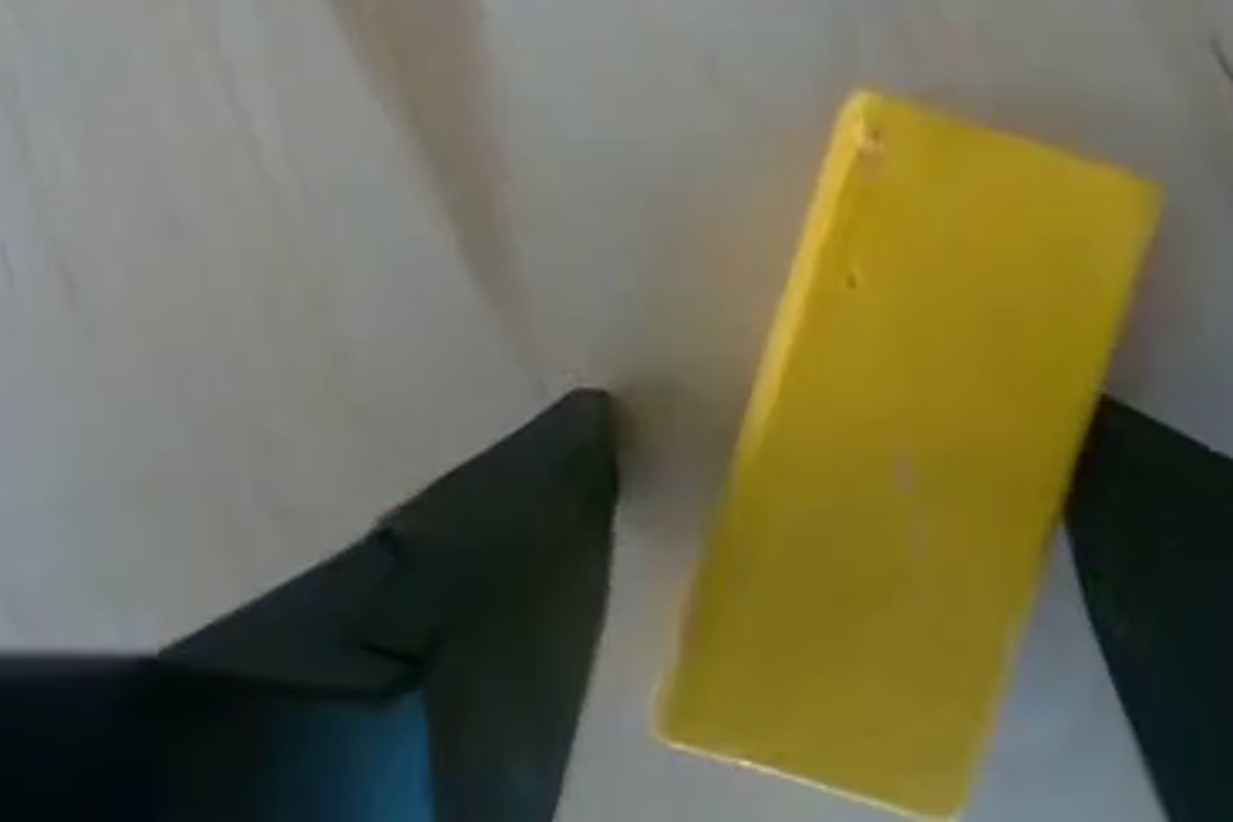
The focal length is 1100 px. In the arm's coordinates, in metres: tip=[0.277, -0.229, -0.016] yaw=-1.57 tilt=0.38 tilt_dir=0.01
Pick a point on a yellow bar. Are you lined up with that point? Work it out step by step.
Yellow bar: at (921, 453)
Spot straight below the gripper: (859, 449)
Gap right in the picture ≈ 0.003 m
Gap up in the picture ≈ 0.003 m
Picture right, in the arm's axes = (cos(yaw), sin(yaw)) = (cos(-1.57), sin(-1.57)) = (0.001, -1.000)
Picture up, in the arm's axes = (-sin(yaw), cos(yaw)) = (1.000, 0.001)
Move = gap right · picture right + gap up · picture up = 0.003 · (0.001, -1.000) + 0.003 · (1.000, 0.001) = (0.003, -0.003) m
Goal = tip + move = (0.277, -0.229) + (0.003, -0.003) = (0.280, -0.232) m
Length of the move = √(0.003² + (-0.003)²) = 0.004 m
Lined up (within 0.02 m)? 0.004 < 0.02, so yes
